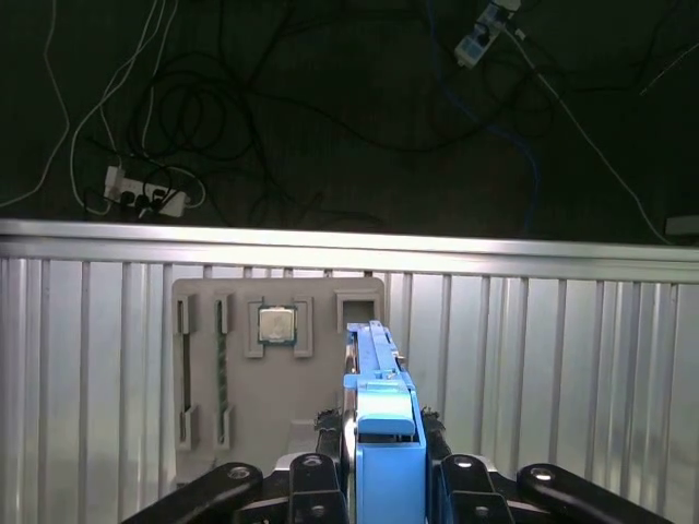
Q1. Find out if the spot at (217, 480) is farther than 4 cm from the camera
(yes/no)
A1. yes

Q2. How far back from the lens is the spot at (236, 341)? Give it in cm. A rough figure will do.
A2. 41 cm

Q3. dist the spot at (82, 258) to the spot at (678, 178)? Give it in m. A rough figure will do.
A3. 1.52 m

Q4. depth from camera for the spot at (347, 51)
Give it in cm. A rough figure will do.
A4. 120 cm

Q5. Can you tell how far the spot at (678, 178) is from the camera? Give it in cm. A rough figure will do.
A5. 126 cm

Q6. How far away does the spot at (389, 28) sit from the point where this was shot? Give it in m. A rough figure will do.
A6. 1.20 m

